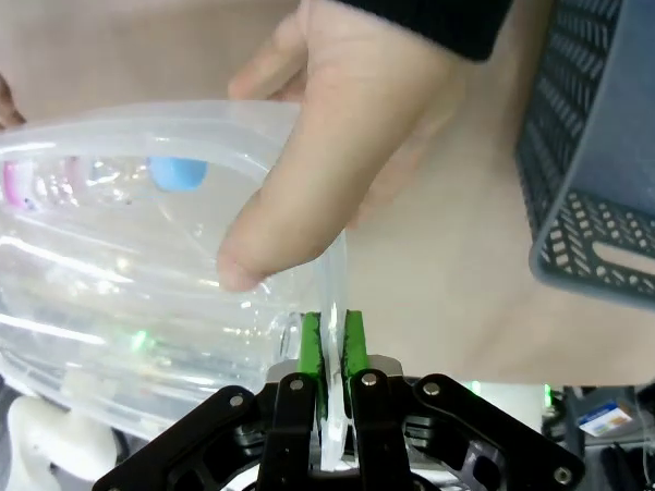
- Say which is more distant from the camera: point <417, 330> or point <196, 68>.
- point <417, 330>
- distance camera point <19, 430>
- 0.549 m
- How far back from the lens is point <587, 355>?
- 0.422 m
